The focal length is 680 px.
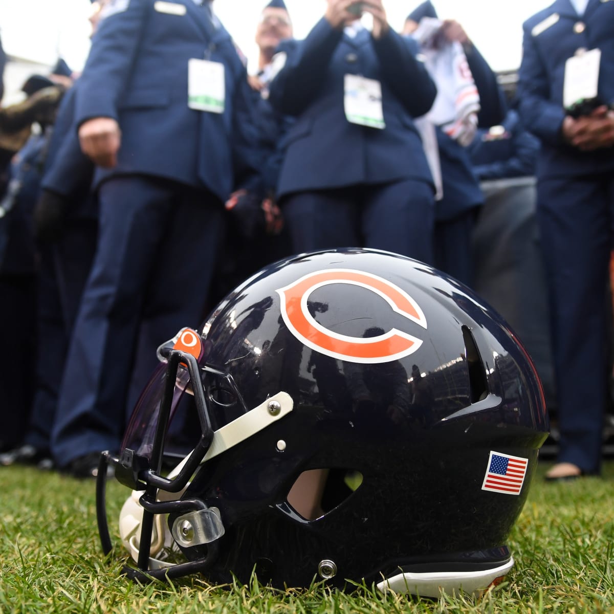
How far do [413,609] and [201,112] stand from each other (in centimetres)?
203

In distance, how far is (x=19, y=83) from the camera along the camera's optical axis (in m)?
5.17

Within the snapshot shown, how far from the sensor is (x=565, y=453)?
8.21 feet

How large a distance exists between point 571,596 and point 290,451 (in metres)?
0.47

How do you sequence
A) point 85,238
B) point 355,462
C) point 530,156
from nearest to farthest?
1. point 355,462
2. point 85,238
3. point 530,156

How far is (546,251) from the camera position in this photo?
2631mm

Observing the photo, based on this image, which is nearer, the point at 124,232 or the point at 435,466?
the point at 435,466

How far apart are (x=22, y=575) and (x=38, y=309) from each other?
2380 mm

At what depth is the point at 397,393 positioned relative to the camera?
103 cm

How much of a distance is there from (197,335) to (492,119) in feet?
7.27

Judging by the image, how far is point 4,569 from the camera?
114 centimetres

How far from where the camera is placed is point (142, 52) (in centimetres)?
258

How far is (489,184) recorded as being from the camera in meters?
3.33

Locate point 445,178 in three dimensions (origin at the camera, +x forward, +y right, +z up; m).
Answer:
(2.83, 0.57, 0.53)

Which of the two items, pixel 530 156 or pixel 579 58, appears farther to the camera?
pixel 530 156

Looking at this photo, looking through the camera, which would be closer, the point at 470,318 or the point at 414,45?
the point at 470,318

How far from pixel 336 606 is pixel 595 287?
1936mm

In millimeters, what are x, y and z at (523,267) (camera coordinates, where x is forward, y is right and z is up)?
(3154, 998, 180)

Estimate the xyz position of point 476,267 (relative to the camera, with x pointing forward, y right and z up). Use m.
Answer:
(3.24, 0.80, 0.19)

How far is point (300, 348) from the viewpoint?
1.05 m

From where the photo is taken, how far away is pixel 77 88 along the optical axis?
260cm

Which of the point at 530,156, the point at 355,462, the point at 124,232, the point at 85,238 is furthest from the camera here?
the point at 530,156

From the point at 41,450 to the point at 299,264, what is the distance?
2.37m
